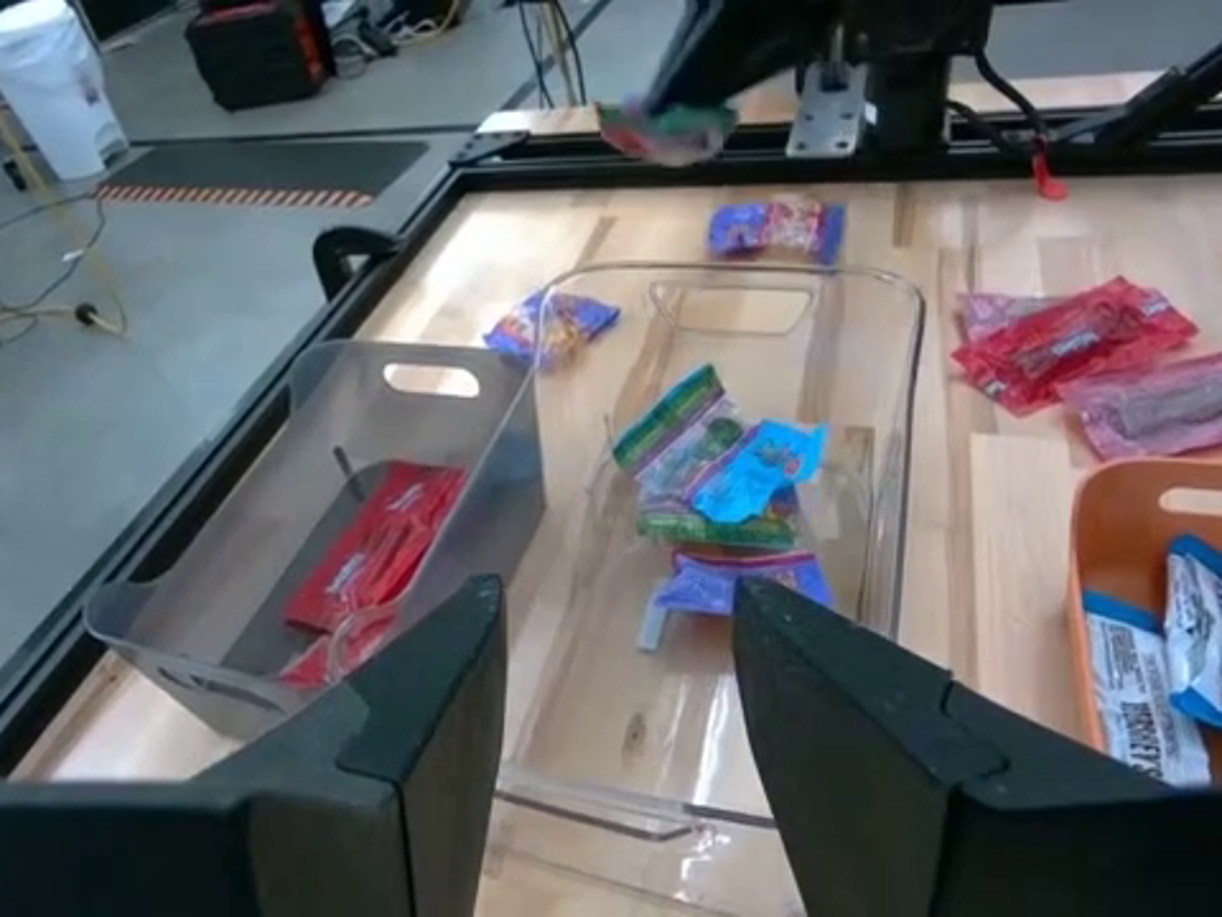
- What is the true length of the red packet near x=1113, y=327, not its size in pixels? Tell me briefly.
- Looks like 0.113 m.
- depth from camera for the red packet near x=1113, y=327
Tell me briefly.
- Maybe 0.437 m.
